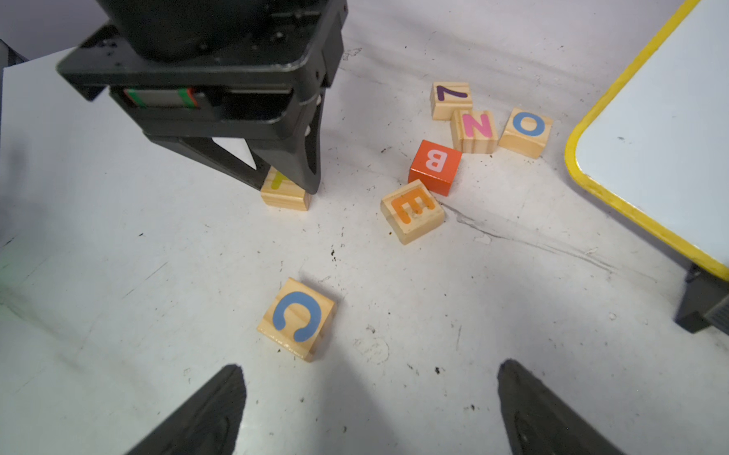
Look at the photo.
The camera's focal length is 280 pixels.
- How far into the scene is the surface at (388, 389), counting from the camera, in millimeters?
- 141 mm
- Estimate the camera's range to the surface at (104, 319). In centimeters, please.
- 16.0 cm
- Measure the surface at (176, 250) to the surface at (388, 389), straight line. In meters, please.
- 0.152 m
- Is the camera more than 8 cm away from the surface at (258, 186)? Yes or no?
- Yes
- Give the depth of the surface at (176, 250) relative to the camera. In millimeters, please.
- 179 mm
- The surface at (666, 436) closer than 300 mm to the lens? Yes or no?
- Yes
